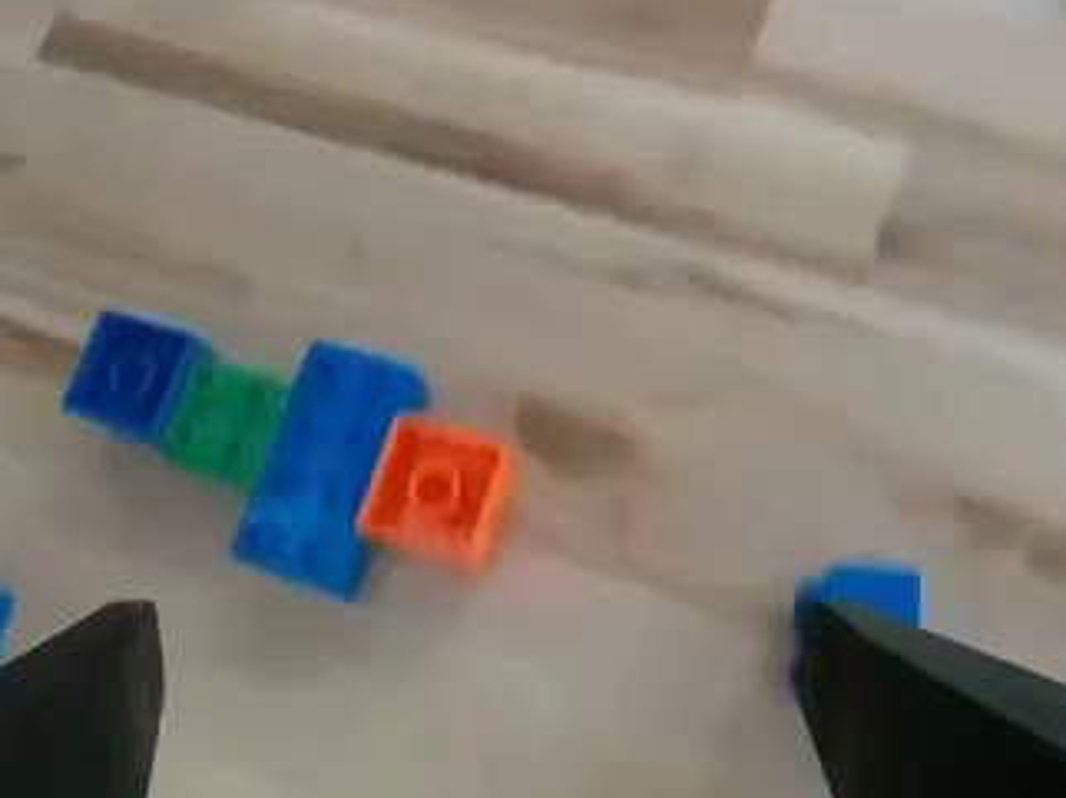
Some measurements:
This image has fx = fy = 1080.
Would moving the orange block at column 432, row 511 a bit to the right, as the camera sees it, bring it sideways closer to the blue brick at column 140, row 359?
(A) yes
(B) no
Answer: B
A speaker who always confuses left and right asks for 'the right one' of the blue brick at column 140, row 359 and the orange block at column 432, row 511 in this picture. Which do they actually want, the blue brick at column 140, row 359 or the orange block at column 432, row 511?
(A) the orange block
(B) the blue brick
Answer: B
